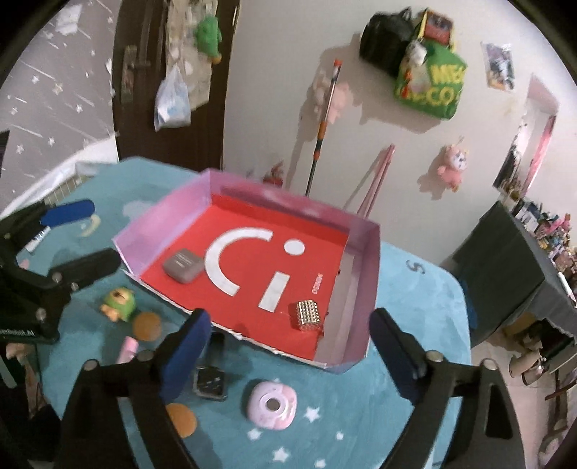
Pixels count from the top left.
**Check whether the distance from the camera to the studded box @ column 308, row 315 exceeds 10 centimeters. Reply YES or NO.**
YES.

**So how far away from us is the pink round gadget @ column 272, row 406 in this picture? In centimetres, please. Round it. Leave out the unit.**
17

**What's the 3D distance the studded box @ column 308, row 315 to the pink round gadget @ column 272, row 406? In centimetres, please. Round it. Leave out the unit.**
11

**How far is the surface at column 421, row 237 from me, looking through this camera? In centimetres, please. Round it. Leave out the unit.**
130

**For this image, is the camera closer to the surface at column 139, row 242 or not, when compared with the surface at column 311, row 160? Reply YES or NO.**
YES.

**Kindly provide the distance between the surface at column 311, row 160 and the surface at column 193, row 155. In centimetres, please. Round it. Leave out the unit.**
72

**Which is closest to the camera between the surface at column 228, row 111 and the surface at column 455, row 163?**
surface at column 455, row 163

